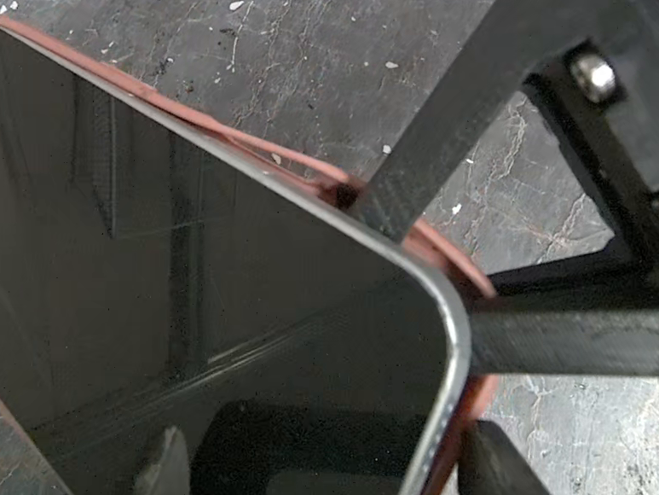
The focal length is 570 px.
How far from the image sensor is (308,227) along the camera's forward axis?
93 millimetres

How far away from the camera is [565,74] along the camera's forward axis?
81 millimetres

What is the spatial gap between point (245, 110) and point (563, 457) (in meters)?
0.226

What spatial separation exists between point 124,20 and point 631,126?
1.107 feet

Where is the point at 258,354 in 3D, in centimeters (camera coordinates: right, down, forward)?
(-1.2, 1.6, 9.9)

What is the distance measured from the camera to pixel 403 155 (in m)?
0.093

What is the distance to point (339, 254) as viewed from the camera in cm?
9.1

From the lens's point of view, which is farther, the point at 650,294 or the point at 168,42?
the point at 168,42

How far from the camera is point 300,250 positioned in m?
0.094

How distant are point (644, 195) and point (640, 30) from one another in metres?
0.022

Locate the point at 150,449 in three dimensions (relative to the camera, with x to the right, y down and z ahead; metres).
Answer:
(-0.026, 0.027, 0.090)

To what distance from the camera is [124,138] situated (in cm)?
11.1

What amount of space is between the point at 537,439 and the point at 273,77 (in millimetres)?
220

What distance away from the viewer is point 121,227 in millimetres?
113

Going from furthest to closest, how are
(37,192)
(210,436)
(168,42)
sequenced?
(168,42) > (37,192) > (210,436)

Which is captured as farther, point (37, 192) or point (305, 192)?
point (37, 192)

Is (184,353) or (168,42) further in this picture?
(168,42)

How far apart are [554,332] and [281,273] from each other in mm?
43

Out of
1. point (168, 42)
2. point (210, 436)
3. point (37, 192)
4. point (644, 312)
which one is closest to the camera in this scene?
point (644, 312)

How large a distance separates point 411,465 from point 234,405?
0.102ft

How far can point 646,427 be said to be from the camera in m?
0.277

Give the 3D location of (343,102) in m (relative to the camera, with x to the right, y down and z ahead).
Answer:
(0.008, -0.079, 0.321)

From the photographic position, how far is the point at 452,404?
0.086 metres
